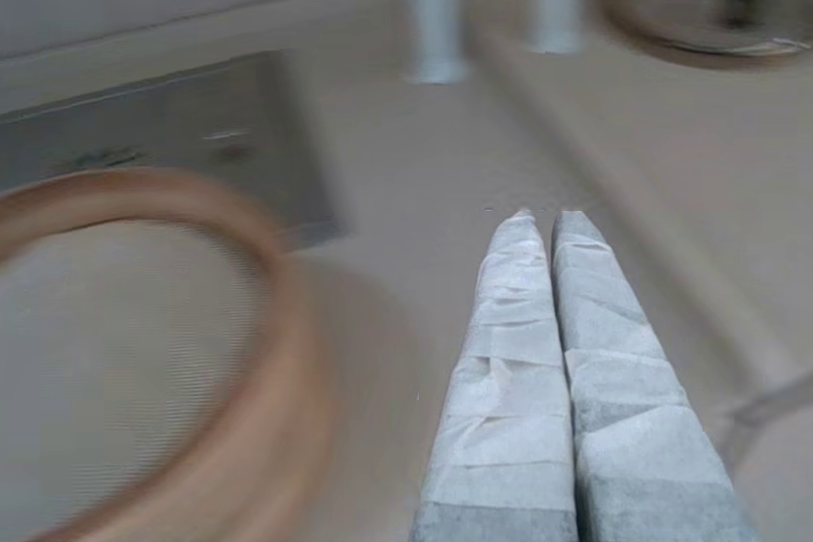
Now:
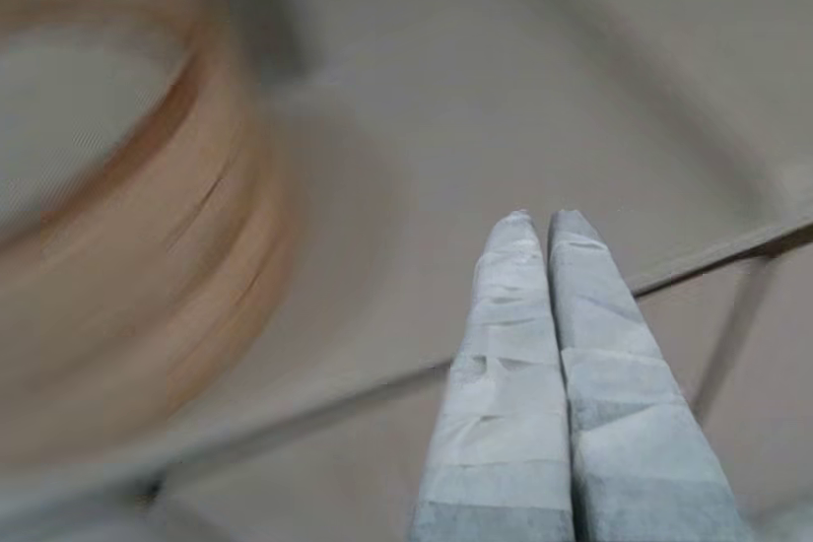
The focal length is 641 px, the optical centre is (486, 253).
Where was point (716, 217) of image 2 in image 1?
[708, 384]
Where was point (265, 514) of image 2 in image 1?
out of view
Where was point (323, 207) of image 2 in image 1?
[357, 373]
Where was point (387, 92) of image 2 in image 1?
[408, 249]
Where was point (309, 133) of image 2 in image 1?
[339, 293]
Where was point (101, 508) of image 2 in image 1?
out of view
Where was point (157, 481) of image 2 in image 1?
out of view
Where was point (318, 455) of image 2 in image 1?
out of view
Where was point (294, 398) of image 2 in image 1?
out of view
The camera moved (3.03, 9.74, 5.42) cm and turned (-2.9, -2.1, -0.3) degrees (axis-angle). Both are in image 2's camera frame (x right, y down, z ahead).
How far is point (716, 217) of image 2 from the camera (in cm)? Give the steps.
Match in image 1: (708, 384)
Lens distortion: small
With the camera's turn undone = (708, 384) rotated by (2.9, 2.1, 0.3) degrees = (732, 353)
Shift in y = 353 − 217 = 136 px
Pixels from centre = 353 − 253 = 100 px
Depth = (focal length × move down − pixels from centre × move ahead) / shift = (641 × 9.74 − 100 × 5.42) / 136 = (6243.34 − 542) / 136 = 5701.34 / 136 = 41.9 cm
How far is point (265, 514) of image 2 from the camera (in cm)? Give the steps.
Match in image 1: out of view, so can't triangulate
Depth ≈ 42.0 cm
